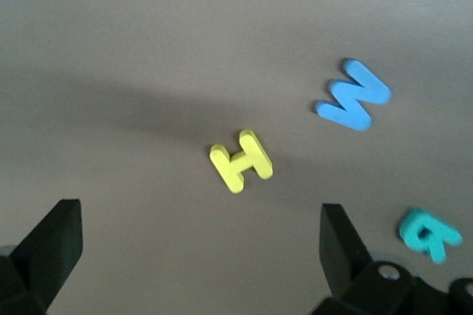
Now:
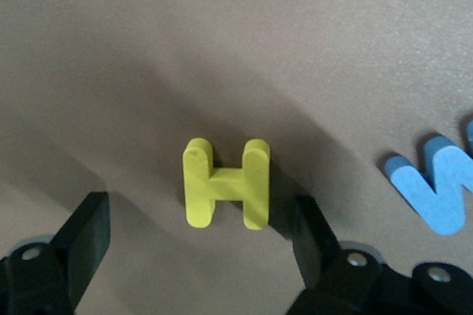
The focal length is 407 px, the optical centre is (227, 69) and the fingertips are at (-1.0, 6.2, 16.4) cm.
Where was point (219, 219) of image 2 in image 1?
[248, 183]
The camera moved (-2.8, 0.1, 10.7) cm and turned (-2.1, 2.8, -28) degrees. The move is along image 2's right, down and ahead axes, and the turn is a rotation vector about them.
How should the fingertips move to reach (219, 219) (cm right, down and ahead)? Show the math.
Same point in image 1: (248, 183)
Lens distortion: small
Without the rotation = (248, 183) rotated by (2.1, -2.8, 28) degrees = (177, 160)
Shift in y = 160 − 219 = -59 px
Pixels from centre = 160 − 69 = 91 px
Depth = (focal length × move down − pixels from centre × move ahead) / shift = (407 × 0.1 − 91 × 10.7) / (-59) = (40.7 − 973.7) / (-59) = -933 / (-59) = 15.8 cm
Right of the camera = (x − centre x) × depth / focal length = (219 − 227) × 15.8 / 407 = -0.3 cm
Down from the camera = (y − centre y) × depth / focal length = (219 − 69) × 15.8 / 407 = 5.8 cm
From the fingertips = (right, down, depth) − fingertips = (-0.3, 5.8, 15.8) − (-1.0, 6.2, 16.4) = (0.7, -0.4, -0.6) cm
Between the fingers? yes
